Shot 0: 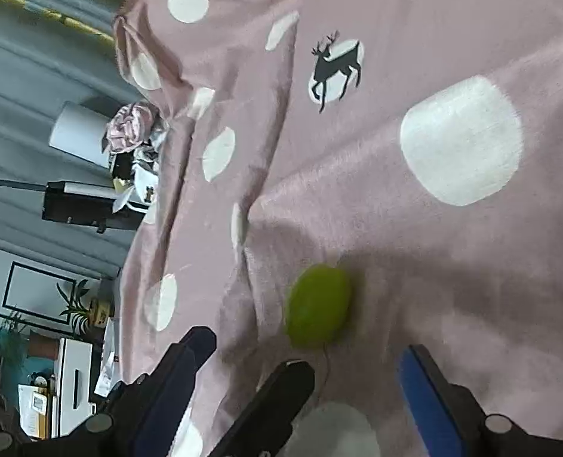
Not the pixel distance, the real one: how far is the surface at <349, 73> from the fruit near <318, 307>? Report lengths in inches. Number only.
7.8
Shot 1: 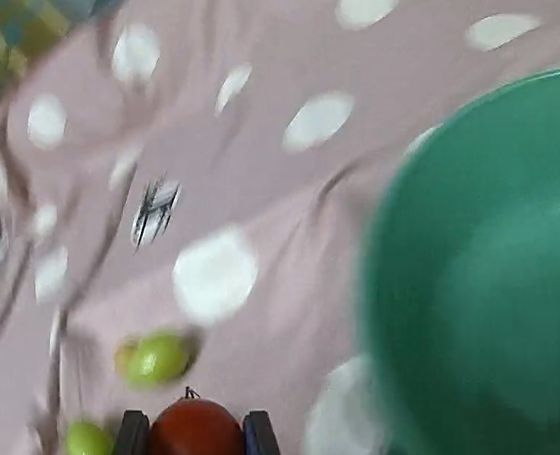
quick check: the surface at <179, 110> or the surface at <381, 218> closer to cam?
surface at <381, 218>
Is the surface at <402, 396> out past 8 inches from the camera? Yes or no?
no
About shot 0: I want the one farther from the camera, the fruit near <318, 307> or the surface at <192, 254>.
surface at <192, 254>
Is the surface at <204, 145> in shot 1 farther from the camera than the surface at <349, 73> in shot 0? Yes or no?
yes
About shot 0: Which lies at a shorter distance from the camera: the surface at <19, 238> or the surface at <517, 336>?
surface at <517, 336>
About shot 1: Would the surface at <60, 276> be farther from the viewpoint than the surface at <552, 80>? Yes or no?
yes
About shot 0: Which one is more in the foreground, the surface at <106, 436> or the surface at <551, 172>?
surface at <106, 436>
